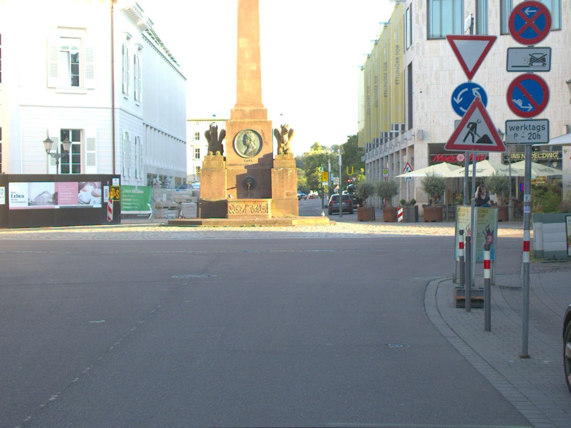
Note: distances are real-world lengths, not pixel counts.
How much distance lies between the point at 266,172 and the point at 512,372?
35104 mm

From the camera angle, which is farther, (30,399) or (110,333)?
(110,333)

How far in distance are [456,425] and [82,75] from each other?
64.8 m

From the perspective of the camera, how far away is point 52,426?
8130mm

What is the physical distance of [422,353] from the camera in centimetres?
1175

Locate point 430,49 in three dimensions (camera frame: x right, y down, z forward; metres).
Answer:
(8.50, -9.57, 71.42)

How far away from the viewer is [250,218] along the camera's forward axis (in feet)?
144

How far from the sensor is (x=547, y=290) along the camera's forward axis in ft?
62.8

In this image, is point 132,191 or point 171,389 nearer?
point 171,389

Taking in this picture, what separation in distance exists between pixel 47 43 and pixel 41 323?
2249 inches

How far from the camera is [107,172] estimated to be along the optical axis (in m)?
71.3

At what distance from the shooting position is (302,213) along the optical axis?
4487cm

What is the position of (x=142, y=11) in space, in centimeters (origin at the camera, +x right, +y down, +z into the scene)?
(-883, -1239, 7539)

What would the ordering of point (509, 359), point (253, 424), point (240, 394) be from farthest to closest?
1. point (509, 359)
2. point (240, 394)
3. point (253, 424)

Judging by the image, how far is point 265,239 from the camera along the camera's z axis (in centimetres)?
3485

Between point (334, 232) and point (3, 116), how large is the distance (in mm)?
34372

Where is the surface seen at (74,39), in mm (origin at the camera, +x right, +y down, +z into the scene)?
(-12119, -9989, 70341)

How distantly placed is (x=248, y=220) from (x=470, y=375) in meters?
33.1

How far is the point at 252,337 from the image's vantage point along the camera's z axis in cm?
1303

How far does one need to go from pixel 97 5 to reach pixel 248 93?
27941 millimetres

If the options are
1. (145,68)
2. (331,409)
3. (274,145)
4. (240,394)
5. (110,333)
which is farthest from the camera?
(145,68)

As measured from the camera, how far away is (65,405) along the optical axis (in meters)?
8.86

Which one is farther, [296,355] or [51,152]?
[51,152]
